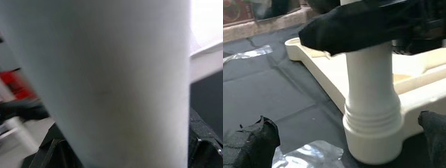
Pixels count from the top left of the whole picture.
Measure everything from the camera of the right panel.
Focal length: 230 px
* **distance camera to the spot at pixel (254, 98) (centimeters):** 35.6
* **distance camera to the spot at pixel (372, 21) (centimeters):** 12.7
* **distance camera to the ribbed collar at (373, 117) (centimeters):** 17.9
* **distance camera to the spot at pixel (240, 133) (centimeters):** 7.9
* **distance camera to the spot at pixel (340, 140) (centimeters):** 23.9
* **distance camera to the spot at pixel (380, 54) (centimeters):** 15.8
